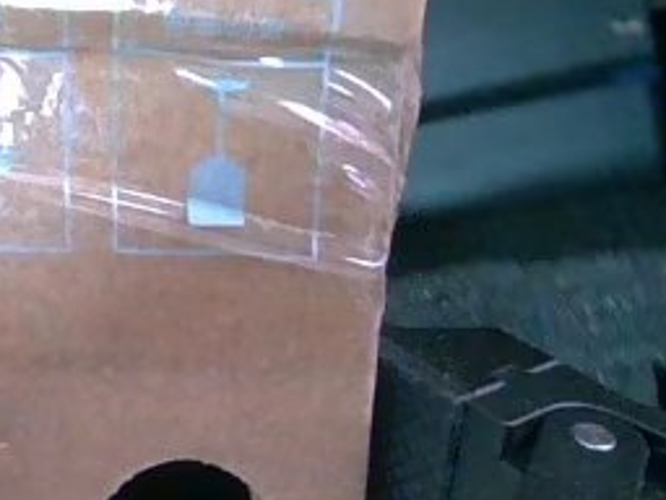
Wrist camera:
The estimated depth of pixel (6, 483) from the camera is 5.3 in.
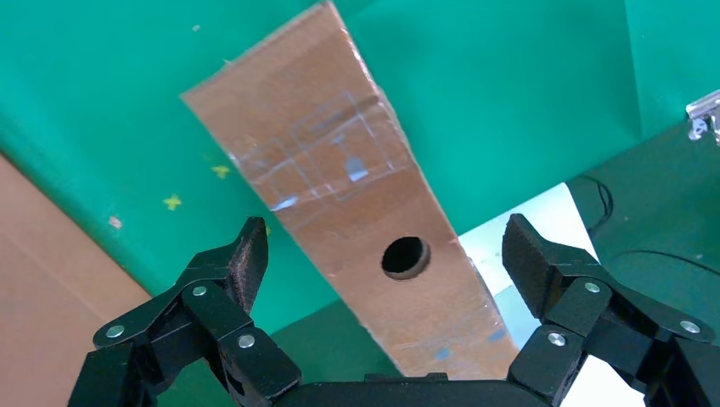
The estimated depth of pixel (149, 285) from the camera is 16.9 in.
